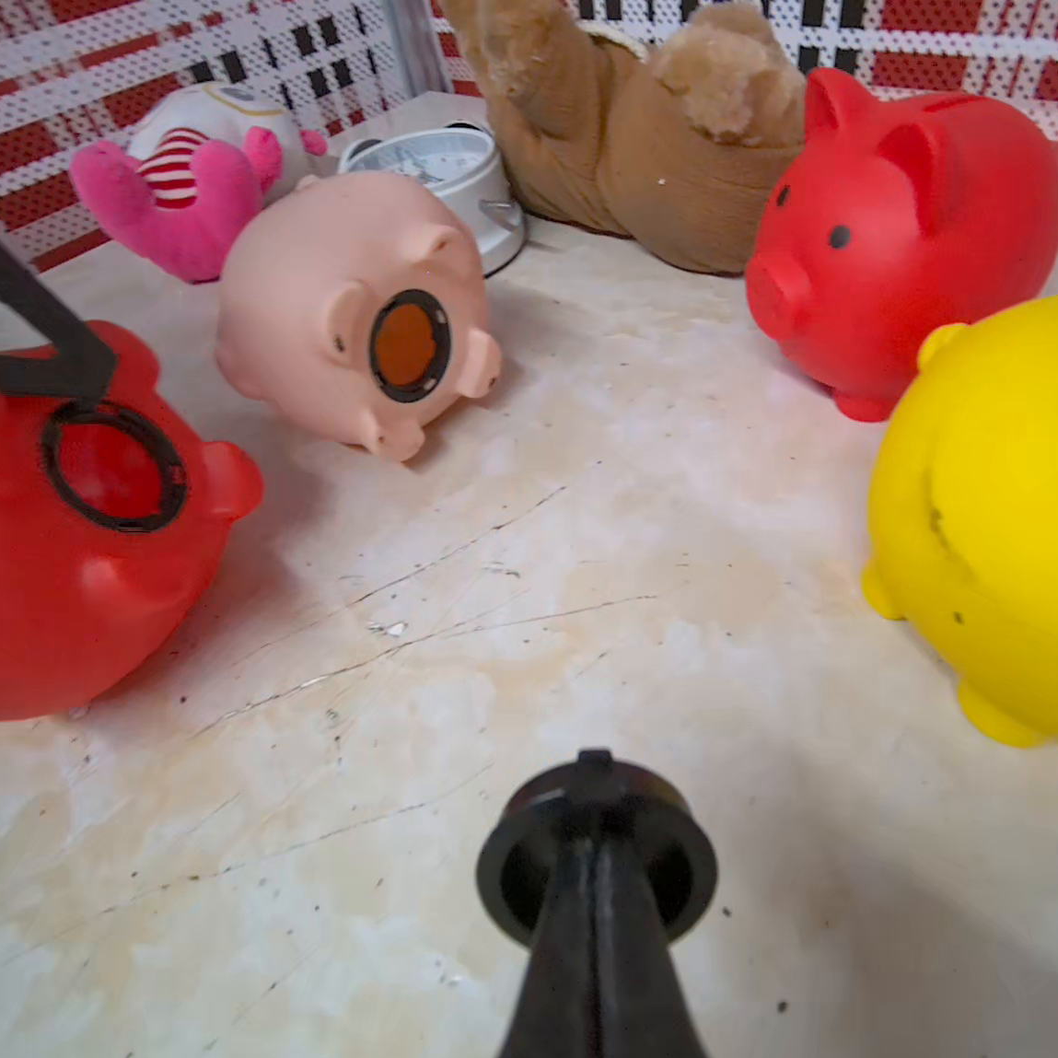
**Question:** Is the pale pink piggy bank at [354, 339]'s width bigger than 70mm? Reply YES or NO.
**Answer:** YES

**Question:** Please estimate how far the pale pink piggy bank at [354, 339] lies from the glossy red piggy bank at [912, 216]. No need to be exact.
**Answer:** That's roughly 206mm.

